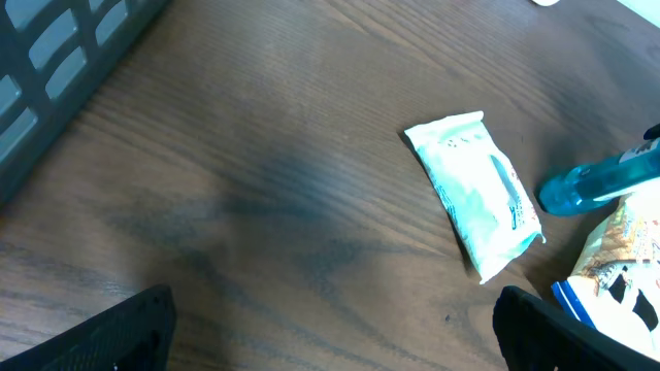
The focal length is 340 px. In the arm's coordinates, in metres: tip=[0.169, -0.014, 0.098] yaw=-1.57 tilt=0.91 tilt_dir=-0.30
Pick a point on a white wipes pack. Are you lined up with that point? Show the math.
White wipes pack: pixel (470, 171)
Going straight down, the gripper lands at: (260, 314)
Offset right in the picture ≈ 0.136 m
Offset up in the picture ≈ 0.099 m
Picture right, in the arm's axes = (cos(yaw), sin(yaw)) = (cos(-1.57), sin(-1.57)) = (0.001, -1.000)
Picture up, in the arm's axes = (-sin(yaw), cos(yaw)) = (1.000, 0.001)
Move = offset right × picture right + offset up × picture up = 0.136 × (0.001, -1.000) + 0.099 × (1.000, 0.001) = (0.099, -0.136) m
Target = tip + move = (0.169, -0.014) + (0.099, -0.136) = (0.268, -0.150) m
Length of the move = √(0.099² + (-0.136)²) = 0.168 m
Lined up (within 0.02 m)? 0.168 ≥ 0.02, so no
